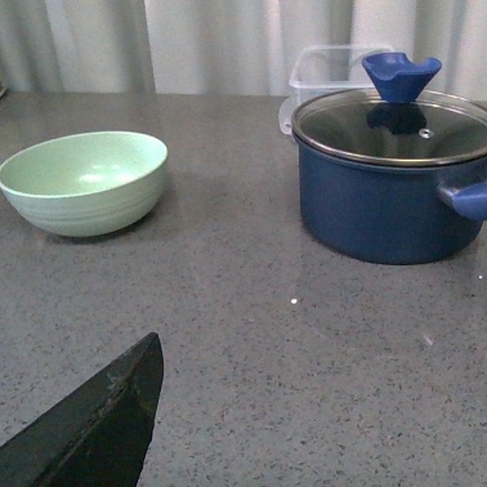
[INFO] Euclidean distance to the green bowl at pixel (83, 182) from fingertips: 17 inches
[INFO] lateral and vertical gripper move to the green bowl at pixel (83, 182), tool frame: left by 9 inches; down by 5 inches
